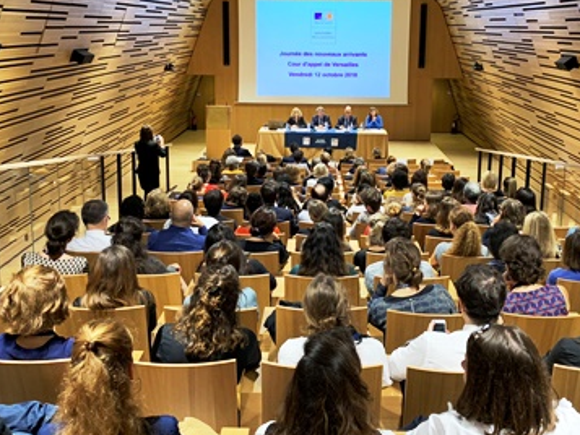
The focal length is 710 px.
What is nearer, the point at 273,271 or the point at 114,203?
the point at 273,271

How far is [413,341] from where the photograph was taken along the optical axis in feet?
9.97

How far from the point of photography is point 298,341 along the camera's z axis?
308 centimetres

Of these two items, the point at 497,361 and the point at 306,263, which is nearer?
the point at 497,361

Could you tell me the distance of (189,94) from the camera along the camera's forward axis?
20.5 m

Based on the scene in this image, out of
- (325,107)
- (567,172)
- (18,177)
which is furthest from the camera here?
(325,107)

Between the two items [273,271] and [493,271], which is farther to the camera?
[273,271]

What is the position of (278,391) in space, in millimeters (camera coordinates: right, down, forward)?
(-40, 650, 2710)

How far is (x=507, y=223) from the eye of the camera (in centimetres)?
528

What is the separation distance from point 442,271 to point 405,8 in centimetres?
1282

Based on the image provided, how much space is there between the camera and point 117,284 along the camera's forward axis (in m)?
3.51

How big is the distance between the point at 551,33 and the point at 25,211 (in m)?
7.77

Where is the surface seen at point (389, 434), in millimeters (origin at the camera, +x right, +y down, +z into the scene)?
(302, 654, 2188)

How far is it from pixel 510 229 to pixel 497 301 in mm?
2382

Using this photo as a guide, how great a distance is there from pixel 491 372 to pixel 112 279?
2.05 m

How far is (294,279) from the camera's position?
4.29m

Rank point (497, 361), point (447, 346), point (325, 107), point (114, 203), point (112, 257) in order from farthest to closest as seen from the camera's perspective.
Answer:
point (325, 107)
point (114, 203)
point (112, 257)
point (447, 346)
point (497, 361)

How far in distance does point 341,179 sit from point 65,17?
4.72 m

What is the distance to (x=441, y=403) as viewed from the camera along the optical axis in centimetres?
276

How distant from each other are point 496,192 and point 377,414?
5741 millimetres

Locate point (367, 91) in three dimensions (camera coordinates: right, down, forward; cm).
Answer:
(192, -310, 1711)

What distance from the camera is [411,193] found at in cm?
764

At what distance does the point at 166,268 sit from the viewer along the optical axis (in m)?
4.48
